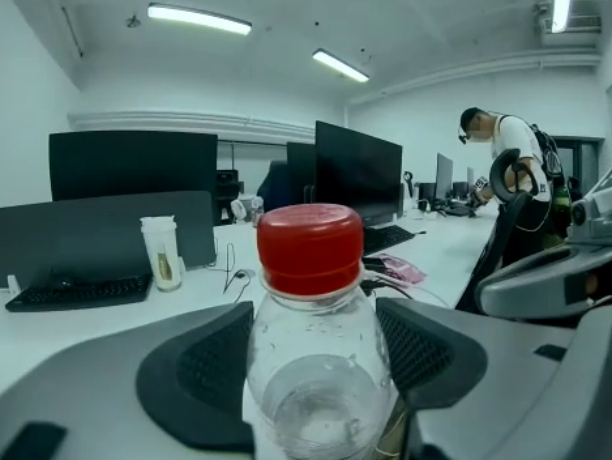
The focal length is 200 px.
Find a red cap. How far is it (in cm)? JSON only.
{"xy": [307, 245], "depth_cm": 6.1}
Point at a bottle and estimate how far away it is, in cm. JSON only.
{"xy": [319, 375], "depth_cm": 6.1}
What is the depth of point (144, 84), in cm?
204.5
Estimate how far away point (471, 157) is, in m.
2.655
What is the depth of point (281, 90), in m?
3.419
